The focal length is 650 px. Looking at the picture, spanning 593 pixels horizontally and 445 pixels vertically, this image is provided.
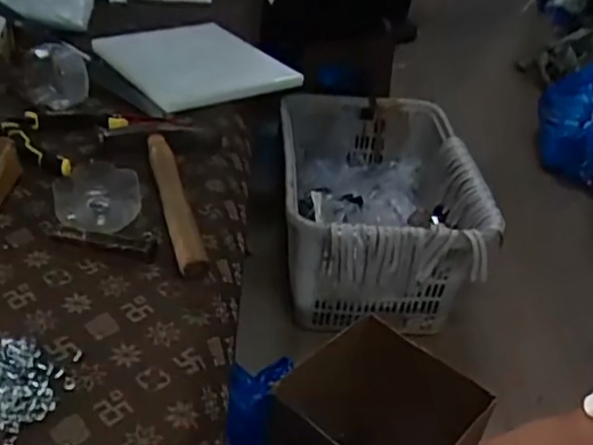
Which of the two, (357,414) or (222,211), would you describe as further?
(357,414)

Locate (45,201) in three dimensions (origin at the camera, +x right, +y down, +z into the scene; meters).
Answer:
(-0.231, -0.019, 0.582)

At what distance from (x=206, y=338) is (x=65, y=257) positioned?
142 mm

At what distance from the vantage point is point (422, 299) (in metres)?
1.480

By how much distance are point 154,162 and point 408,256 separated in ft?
2.741

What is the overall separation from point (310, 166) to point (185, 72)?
2.803 feet

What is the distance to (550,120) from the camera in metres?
2.265

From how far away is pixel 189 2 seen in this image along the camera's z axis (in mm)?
1126

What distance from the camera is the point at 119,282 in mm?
514

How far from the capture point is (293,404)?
92.3 cm

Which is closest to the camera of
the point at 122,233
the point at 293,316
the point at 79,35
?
the point at 122,233

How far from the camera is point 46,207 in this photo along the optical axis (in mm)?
576

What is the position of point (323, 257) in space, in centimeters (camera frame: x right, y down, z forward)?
(5.6, 7.3, 136.0)

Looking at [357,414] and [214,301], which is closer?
[214,301]

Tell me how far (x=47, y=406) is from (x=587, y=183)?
6.744 feet

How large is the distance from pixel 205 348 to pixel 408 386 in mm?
539

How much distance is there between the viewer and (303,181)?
1.777m

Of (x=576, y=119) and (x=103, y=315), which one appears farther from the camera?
(x=576, y=119)

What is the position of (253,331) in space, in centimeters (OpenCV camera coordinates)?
(-10.8, 27.5, 162.8)

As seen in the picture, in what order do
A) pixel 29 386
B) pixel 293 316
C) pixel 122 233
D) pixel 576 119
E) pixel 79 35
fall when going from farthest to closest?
1. pixel 576 119
2. pixel 293 316
3. pixel 79 35
4. pixel 122 233
5. pixel 29 386

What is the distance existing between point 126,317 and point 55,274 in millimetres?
78

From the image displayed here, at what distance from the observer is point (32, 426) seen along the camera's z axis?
0.401 metres

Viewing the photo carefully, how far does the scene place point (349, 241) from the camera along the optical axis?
133.5 centimetres
